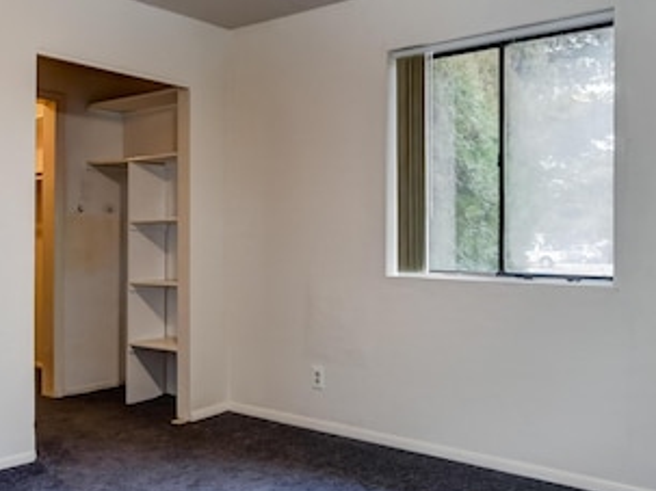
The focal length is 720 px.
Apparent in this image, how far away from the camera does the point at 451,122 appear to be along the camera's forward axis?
3998 millimetres

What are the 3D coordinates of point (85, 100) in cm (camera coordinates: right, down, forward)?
(-178, -106, 510)

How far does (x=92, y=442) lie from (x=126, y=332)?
1181 mm

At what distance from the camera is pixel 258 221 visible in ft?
14.9

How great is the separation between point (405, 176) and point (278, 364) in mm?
1405

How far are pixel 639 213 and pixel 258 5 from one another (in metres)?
2.34

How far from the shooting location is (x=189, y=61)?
14.4ft

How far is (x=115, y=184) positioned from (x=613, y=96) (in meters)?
3.56

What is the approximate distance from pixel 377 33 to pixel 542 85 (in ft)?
3.10

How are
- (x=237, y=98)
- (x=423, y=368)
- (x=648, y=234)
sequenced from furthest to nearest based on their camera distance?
1. (x=237, y=98)
2. (x=423, y=368)
3. (x=648, y=234)

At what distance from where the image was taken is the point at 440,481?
347 cm

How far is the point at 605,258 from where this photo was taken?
3481mm

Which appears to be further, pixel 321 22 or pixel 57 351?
pixel 57 351

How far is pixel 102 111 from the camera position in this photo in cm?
521

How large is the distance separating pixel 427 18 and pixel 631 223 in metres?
1.47

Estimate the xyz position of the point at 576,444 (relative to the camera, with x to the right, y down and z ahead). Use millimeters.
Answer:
(1111, 897, 3427)

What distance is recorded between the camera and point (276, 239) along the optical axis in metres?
4.47

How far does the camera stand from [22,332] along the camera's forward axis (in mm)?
3526

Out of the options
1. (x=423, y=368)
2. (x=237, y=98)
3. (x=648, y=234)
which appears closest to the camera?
(x=648, y=234)

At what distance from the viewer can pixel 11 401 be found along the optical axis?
11.4 feet

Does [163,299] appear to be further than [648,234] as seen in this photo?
Yes

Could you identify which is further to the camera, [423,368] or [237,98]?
[237,98]

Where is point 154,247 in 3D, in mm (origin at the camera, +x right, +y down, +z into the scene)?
(-1268, 14, 5137)
